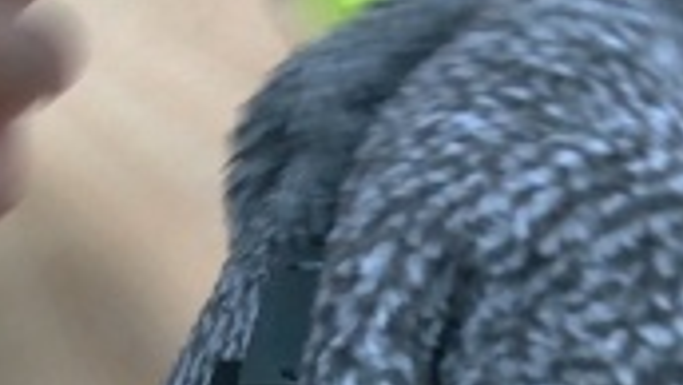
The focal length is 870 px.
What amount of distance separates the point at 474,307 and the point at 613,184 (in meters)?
0.015

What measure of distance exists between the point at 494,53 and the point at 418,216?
17mm

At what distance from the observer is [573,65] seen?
74 mm

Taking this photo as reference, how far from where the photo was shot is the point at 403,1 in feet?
0.275

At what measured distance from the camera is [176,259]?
268 mm

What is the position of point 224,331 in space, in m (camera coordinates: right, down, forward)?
(-0.013, 0.016, 0.099)

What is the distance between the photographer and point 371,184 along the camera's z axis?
0.074 metres

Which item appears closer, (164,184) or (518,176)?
(518,176)

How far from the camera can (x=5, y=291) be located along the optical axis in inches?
10.14

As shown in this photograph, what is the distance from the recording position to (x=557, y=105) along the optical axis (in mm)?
73

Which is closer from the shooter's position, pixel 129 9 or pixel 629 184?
pixel 629 184

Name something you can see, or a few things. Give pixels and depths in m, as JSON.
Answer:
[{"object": "cloth", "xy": [561, 363], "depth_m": 0.064}]

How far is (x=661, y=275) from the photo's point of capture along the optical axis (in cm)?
6.5

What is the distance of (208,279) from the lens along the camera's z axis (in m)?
0.260

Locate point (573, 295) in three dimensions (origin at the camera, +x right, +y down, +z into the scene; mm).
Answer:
(18, 8, 65)

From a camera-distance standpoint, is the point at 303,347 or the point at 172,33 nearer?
the point at 303,347

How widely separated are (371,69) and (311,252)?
0.021 metres
